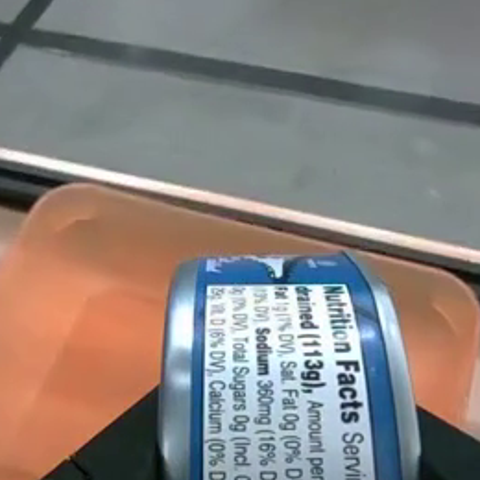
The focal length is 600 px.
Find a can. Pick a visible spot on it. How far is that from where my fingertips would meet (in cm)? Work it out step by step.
Where the fingertips would meet: pixel (278, 413), depth ≈ 10.9 cm
Can: pixel (287, 418), depth ≈ 7.8 cm
Forward = object depth - fingertip depth = 7.8 - 10.9 = -3.1 cm
Right of the fingertips ≈ -0.2 cm
Down from the fingertips ≈ -0.5 cm
Total distance = √(forward² + right² + down²) = √((-3.1)² + (-0.2)² + (-0.5)²) = 3.1 cm
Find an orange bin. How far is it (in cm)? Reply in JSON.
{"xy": [52, 360], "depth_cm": 29.0}
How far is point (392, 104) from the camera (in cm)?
154.1
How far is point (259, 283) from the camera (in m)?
0.094
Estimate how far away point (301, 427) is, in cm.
7.7
